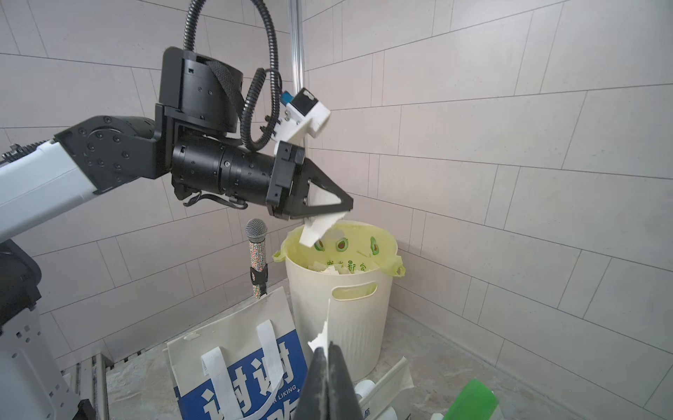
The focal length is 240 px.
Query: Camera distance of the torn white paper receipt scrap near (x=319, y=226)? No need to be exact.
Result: Looking through the camera, the torn white paper receipt scrap near (x=319, y=226) is about 321 millimetres away.
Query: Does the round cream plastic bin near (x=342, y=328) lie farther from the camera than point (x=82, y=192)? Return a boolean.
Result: True
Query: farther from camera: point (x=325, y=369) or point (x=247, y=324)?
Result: Of point (x=325, y=369) and point (x=247, y=324), the one farther from the camera is point (x=247, y=324).
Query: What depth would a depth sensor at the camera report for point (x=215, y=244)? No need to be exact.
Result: The image puts point (x=215, y=244) at a depth of 798 millimetres.
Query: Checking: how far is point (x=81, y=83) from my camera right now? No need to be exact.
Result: The distance between the lens and point (x=81, y=83) is 518 millimetres.
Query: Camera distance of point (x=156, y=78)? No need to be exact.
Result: The distance between the lens and point (x=156, y=78) is 599 millimetres.
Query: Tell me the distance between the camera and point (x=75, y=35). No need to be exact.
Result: The distance from the camera to point (x=75, y=35) is 497 millimetres.
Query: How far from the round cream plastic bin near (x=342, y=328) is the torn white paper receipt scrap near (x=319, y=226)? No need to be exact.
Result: The actual distance between the torn white paper receipt scrap near (x=319, y=226) and the round cream plastic bin near (x=342, y=328) is close to 257 millimetres.
